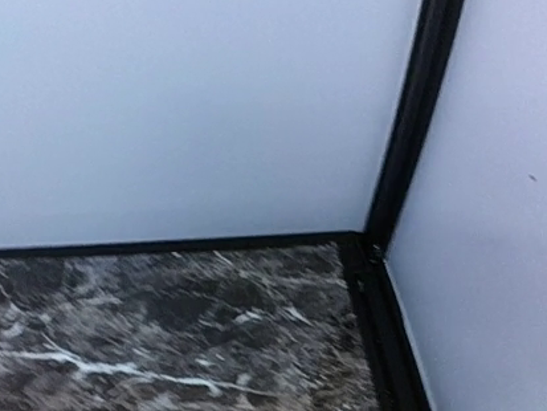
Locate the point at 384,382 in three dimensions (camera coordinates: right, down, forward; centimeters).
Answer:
(11.6, 18.1, 43.6)

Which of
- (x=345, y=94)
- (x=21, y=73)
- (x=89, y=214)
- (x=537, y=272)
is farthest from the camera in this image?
(x=89, y=214)

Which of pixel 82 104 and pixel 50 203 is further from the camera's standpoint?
pixel 50 203

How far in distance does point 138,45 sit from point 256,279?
0.894 feet

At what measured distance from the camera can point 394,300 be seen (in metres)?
0.526

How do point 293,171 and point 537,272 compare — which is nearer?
point 537,272

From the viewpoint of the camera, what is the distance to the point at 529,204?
300 mm

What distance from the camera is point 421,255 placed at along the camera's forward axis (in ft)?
1.565

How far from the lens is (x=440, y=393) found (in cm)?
42.3

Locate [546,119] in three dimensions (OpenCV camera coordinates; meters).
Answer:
(0.191, -0.062, 0.275)

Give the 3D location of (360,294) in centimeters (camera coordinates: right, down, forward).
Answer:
(10.2, 10.4, 51.6)

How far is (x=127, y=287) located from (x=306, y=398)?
22.5 centimetres

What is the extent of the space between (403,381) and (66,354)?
0.346 m

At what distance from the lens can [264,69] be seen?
42.1 cm

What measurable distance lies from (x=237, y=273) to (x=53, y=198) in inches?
9.09

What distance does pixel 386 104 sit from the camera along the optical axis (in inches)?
18.31

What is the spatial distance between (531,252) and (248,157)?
0.300 meters

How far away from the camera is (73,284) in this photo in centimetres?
46.9

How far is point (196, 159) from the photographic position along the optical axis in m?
0.480

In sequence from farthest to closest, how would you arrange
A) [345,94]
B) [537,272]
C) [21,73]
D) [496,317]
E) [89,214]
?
[89,214], [345,94], [21,73], [496,317], [537,272]

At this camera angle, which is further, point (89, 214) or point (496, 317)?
point (89, 214)

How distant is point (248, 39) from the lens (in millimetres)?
397

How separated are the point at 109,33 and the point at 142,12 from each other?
0.036 meters
